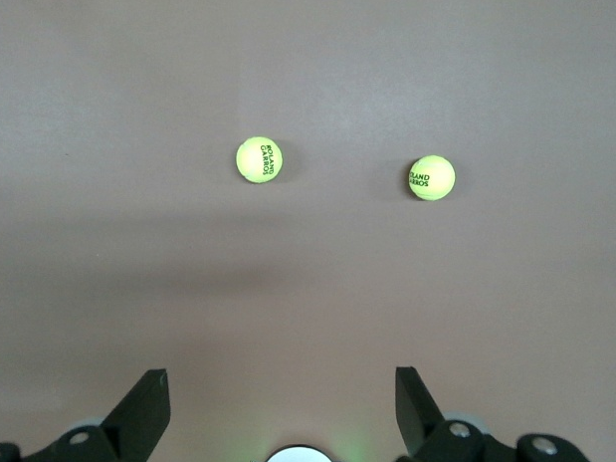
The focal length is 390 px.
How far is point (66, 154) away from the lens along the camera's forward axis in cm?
61.6

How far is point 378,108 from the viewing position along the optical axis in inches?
23.69

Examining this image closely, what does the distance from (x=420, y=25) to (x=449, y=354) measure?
0.548 meters

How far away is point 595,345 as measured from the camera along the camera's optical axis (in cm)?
67.9

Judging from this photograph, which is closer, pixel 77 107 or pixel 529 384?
pixel 77 107

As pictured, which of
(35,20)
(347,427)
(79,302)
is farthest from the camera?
(347,427)

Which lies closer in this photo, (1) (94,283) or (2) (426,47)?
(2) (426,47)

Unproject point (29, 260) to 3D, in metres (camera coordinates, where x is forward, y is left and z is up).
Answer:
(0.653, 0.477, -0.050)

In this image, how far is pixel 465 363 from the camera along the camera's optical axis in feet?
2.258

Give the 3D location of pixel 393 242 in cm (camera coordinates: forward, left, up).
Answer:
(64.5, -14.3, -1.9)

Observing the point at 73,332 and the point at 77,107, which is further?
the point at 73,332

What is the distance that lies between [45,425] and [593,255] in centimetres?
103.6

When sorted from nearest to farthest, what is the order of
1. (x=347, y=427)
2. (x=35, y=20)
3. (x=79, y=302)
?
(x=35, y=20)
(x=79, y=302)
(x=347, y=427)

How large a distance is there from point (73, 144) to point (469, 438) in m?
0.689

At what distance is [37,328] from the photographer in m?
0.678

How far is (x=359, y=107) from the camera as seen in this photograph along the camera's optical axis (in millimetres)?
601

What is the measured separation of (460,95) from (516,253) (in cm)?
27.9

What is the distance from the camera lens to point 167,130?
60.9cm

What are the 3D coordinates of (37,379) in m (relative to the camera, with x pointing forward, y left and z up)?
(0.699, 0.498, -0.274)

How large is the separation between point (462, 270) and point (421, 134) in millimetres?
238

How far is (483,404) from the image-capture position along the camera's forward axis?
70.5cm

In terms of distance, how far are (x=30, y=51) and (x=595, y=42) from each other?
85.8 centimetres

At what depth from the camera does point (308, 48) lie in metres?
0.584
